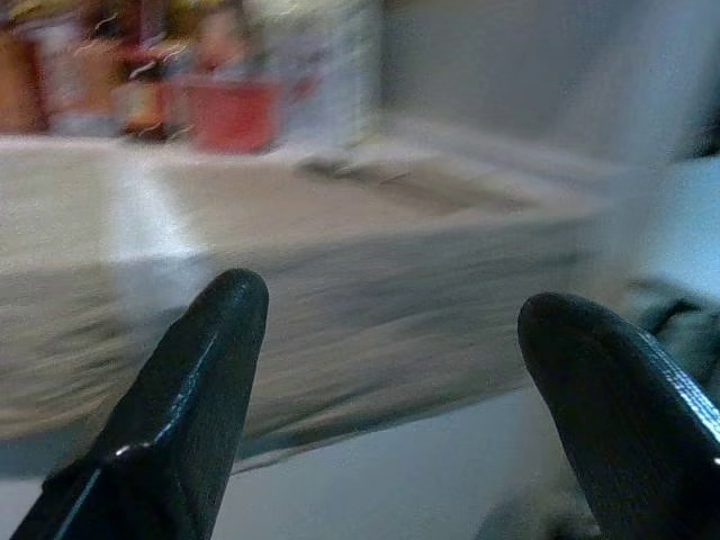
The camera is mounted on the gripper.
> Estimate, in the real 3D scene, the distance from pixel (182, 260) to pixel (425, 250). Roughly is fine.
156 mm
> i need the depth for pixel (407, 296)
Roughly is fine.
325 mm
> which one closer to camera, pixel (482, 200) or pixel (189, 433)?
Pixel (189, 433)
